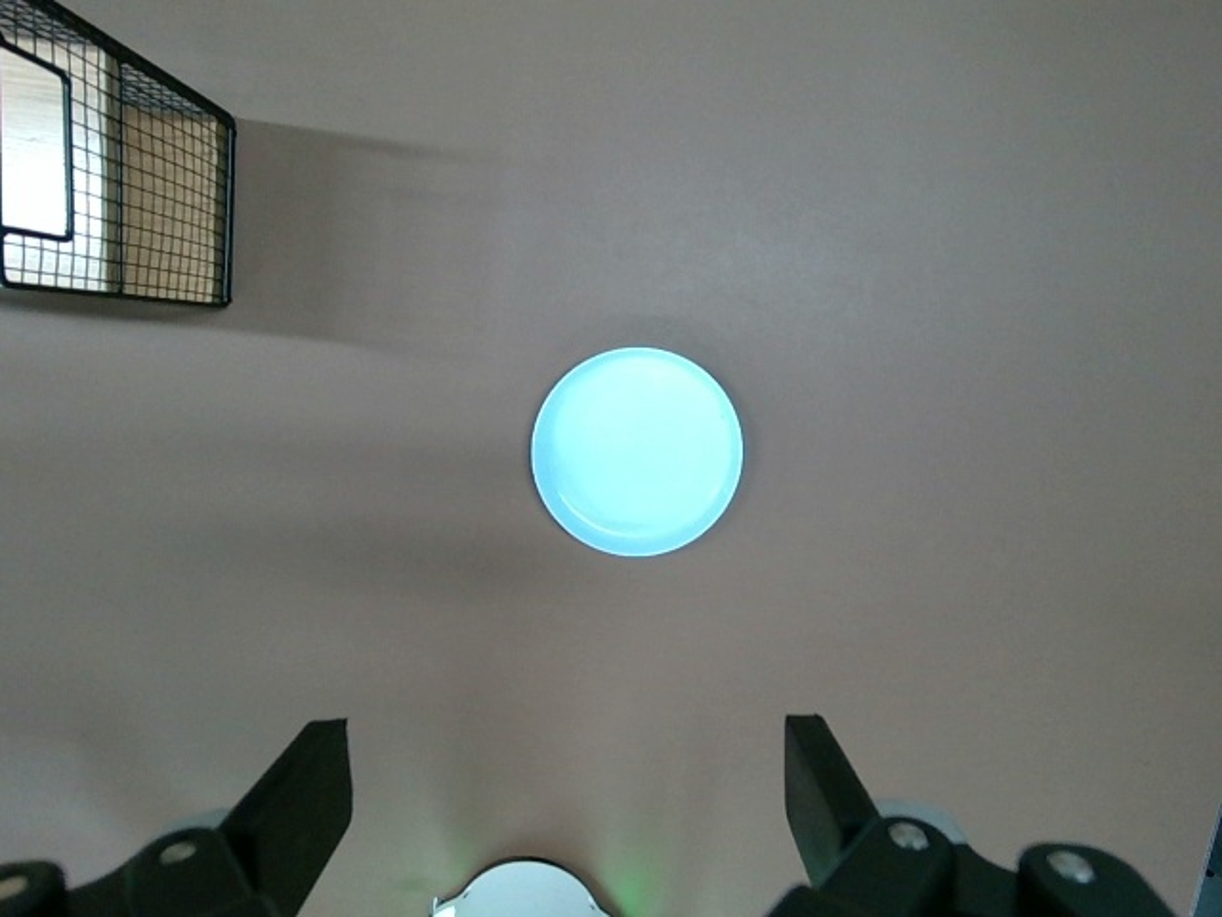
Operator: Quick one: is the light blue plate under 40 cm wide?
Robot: yes
